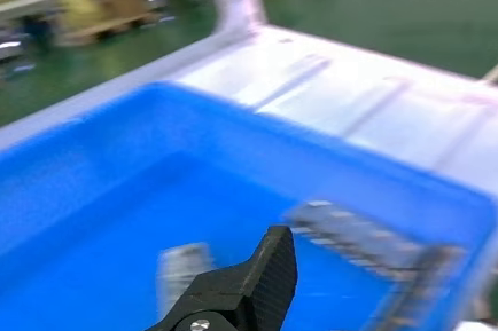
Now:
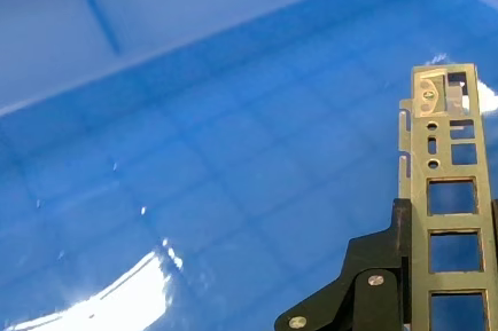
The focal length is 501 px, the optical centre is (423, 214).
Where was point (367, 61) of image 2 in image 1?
[151, 228]
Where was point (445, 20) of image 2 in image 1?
[202, 189]
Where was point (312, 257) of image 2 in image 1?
out of view
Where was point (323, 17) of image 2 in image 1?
[117, 205]
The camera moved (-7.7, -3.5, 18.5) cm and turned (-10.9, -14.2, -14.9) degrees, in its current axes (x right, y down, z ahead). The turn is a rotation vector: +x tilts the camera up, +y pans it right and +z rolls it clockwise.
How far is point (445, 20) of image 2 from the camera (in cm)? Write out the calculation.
In image 1: (202, 189)
Lens distortion: small
With the camera's turn undone = (202, 189) rotated by (10.9, 14.2, 14.9) degrees = (357, 58)
Shift in x = 357 - 445 = -88 px
Pixels from centre = 357 - 423 = -66 px
Depth = (focal length * move right - pixels from centre * move ahead) / shift = (501 * (-7.7) - (-66) * 18.5) / (-88) = (-3857.7 - (-1221)) / (-88) = -2636.7 / (-88) = 30.0 cm
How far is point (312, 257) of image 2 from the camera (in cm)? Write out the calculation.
In image 1: out of view, so can't triangulate
Depth: about 19.3 cm
